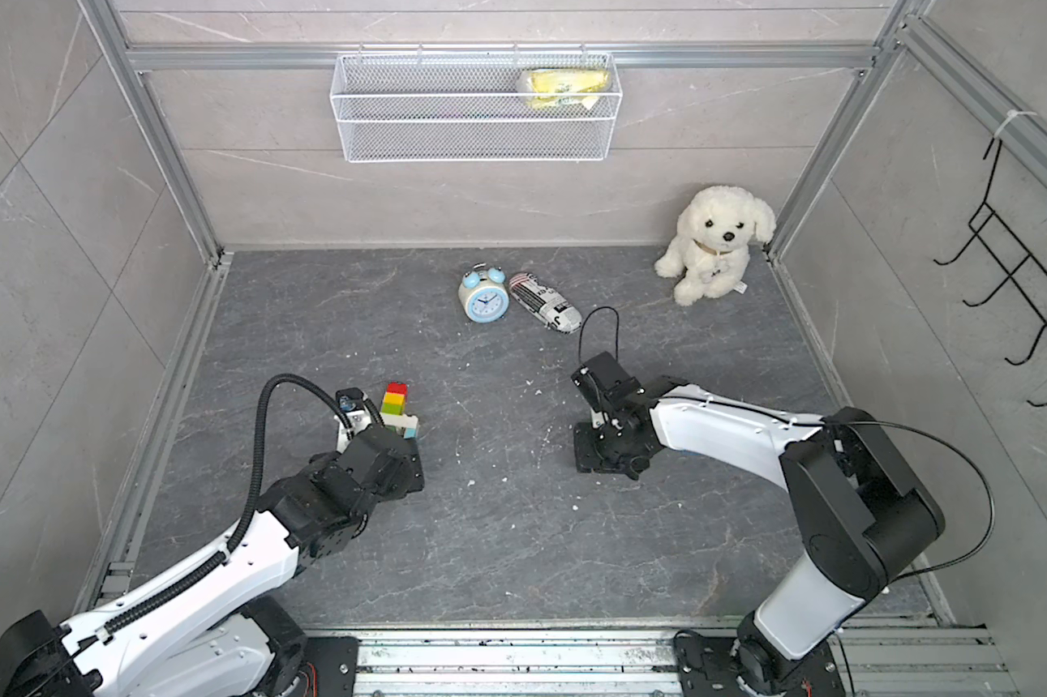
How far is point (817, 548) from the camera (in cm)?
49.4
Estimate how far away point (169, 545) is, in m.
0.86
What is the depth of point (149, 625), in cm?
45.7
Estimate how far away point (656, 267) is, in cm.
118.2
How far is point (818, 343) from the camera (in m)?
1.14
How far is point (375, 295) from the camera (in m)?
1.16
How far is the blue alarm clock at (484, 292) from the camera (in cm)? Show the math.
True size ≈ 11.7 cm
Endpoints: (484, 261), (484, 323)
Apparent size = 323 - 261 = 62 px
Focal length ≈ 590 px
Distance = focal length * true size / apparent size = 590 * 11.7 / 62 = 111.3 cm
